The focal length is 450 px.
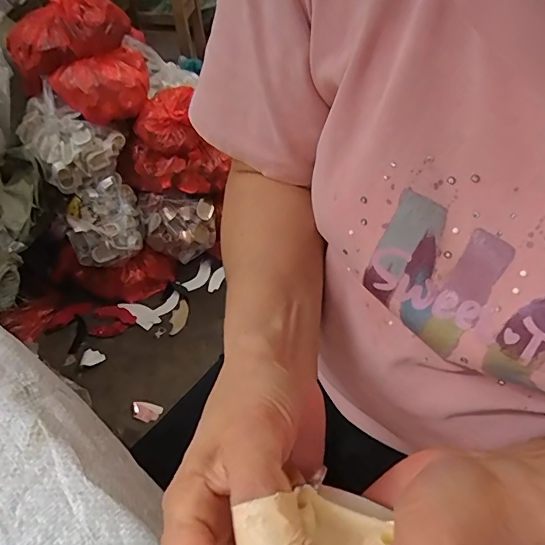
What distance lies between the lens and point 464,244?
0.212m

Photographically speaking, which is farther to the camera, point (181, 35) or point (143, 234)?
point (181, 35)

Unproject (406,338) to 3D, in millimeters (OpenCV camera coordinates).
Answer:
(79, 39, 264)

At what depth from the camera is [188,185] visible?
1.148 meters

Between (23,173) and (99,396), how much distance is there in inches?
21.77

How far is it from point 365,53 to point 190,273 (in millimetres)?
1100

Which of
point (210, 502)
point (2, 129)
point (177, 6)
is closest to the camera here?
point (210, 502)

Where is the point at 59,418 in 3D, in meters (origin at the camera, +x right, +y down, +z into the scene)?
(-0.138, 0.095, 0.291)

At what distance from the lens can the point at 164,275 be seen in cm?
121.6

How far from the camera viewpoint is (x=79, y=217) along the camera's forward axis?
105.7 cm

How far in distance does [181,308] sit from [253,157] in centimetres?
93.3

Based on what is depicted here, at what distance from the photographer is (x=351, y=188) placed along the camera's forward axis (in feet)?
0.759

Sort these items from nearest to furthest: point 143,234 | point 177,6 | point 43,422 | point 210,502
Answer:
point 210,502, point 43,422, point 143,234, point 177,6

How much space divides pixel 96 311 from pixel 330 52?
1.077m

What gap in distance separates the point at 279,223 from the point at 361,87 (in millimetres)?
111

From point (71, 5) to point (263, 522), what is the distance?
1.166 meters

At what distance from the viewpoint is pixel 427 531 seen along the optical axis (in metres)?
0.144

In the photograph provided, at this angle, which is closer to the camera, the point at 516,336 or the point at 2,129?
the point at 516,336

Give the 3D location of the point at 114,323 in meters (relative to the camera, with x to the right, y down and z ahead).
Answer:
(-0.403, 0.130, 1.141)

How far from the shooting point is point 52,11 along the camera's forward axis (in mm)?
1012

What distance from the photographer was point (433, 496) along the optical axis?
6.15 inches

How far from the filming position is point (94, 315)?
3.798 feet
